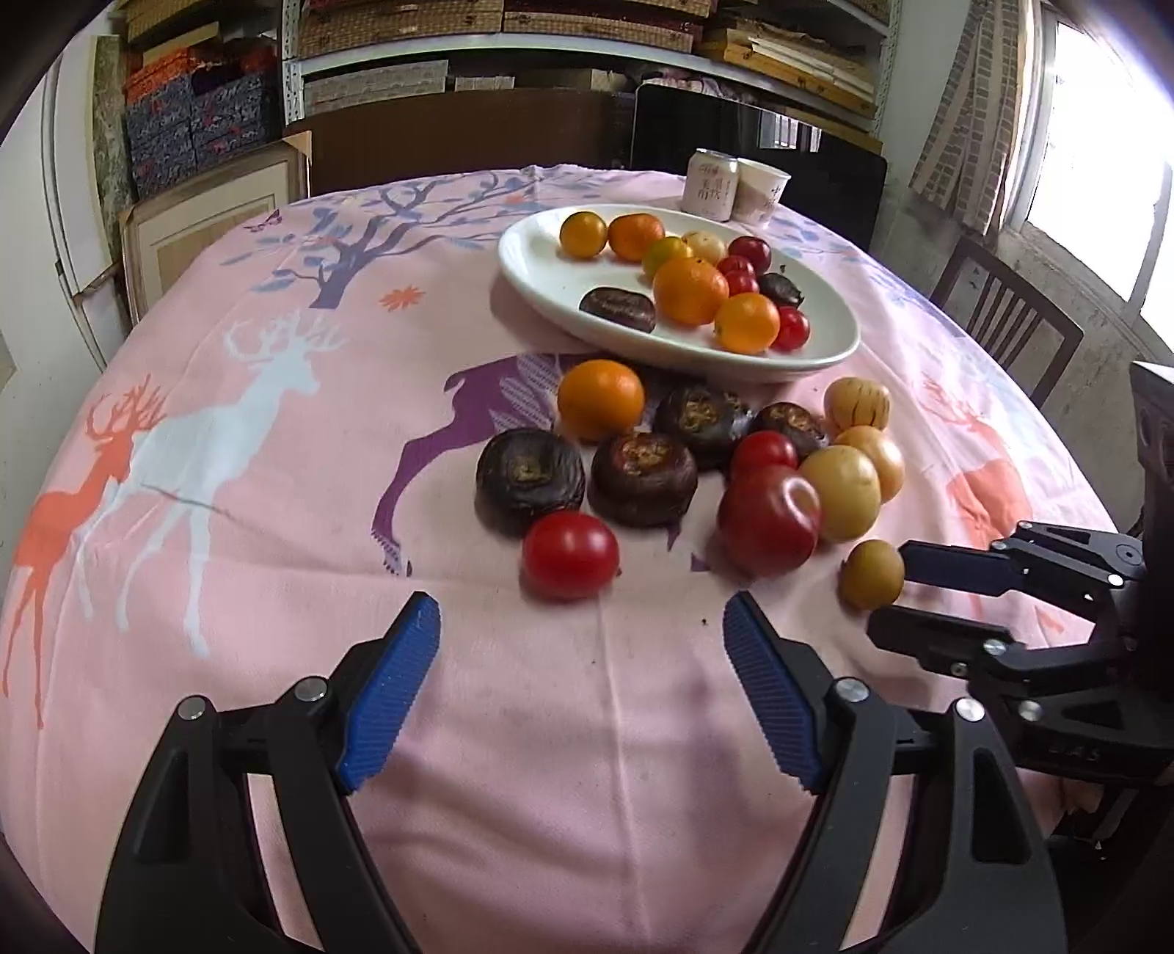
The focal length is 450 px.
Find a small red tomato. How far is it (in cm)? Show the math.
Location: (569, 555)
Opposite edges: (521, 557), (619, 557)
Apparent size = 619 - 521 = 98 px
True size: about 3.1 cm
Depth = focal length * true size / apparent size = 450 * 3.1 / 98 = 14.2 cm
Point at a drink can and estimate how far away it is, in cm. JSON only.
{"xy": [710, 184], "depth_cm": 44.1}
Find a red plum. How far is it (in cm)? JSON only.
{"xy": [767, 518], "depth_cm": 14.0}
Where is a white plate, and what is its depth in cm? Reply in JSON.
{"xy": [544, 272], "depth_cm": 28.8}
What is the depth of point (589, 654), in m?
0.14
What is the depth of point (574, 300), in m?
0.27
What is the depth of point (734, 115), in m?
1.91
